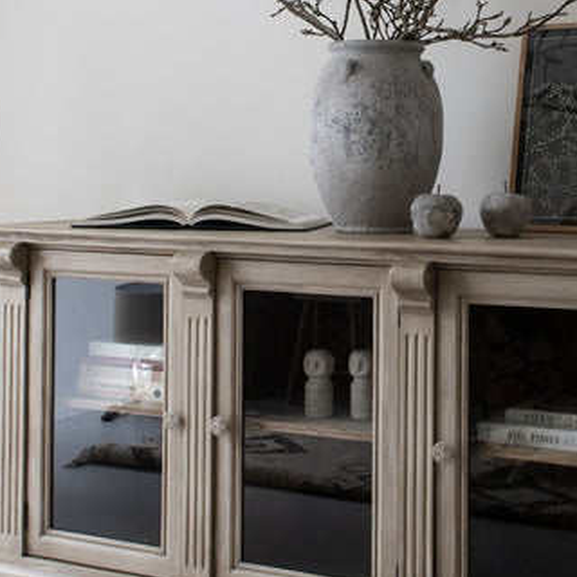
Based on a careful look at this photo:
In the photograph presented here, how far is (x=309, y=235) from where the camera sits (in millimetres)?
2280

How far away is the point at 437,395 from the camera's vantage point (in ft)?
6.92

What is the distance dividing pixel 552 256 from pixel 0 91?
1838 mm

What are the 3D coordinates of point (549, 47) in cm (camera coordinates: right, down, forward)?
(54, -50, 238)

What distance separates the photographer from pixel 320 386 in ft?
7.33

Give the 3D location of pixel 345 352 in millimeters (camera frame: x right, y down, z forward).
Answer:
(107, 118, 2210)

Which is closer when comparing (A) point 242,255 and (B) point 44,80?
(A) point 242,255

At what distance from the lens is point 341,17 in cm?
265

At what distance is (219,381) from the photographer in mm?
2347

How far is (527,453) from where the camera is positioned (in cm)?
203

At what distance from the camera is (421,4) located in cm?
231

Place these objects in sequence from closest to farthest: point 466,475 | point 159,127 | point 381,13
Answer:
point 466,475
point 381,13
point 159,127

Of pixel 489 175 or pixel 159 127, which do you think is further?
pixel 159 127

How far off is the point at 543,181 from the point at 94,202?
4.07 ft

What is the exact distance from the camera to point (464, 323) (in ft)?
6.80

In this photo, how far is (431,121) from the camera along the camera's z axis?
2281mm

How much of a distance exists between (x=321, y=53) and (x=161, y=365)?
0.81m

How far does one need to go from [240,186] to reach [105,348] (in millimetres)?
557

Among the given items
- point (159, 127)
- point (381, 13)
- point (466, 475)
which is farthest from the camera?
point (159, 127)

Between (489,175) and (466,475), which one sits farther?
(489,175)

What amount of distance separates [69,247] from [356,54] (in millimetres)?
725

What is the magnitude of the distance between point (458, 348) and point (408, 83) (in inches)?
21.1

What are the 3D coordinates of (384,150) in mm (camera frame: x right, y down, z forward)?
(185, -264, 2243)
